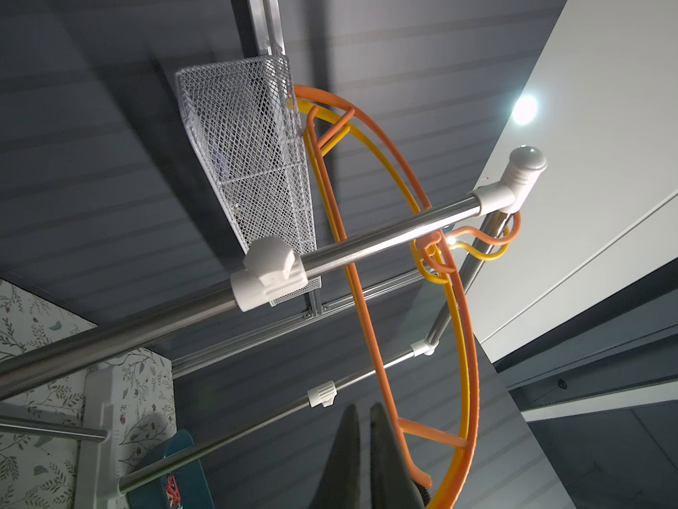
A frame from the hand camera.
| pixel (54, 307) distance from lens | 21 in |
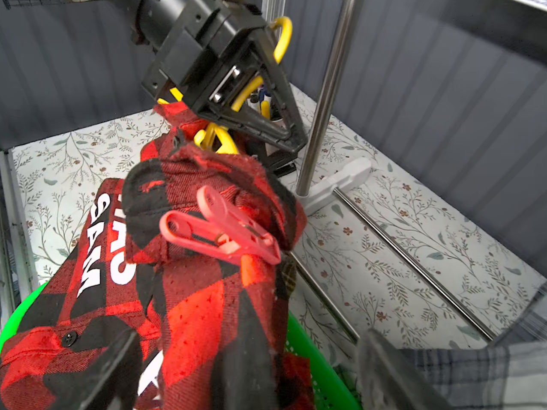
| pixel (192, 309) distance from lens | 5 in |
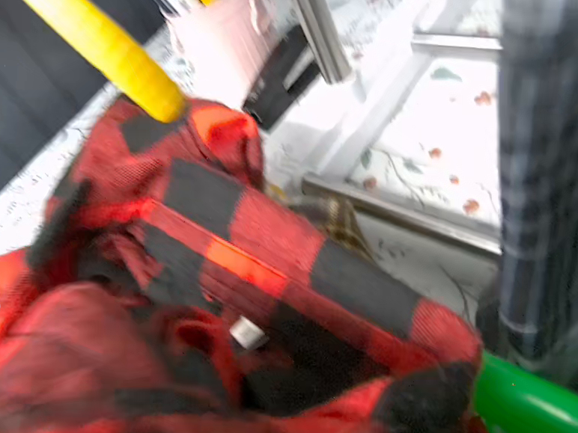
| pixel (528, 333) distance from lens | 7 in |
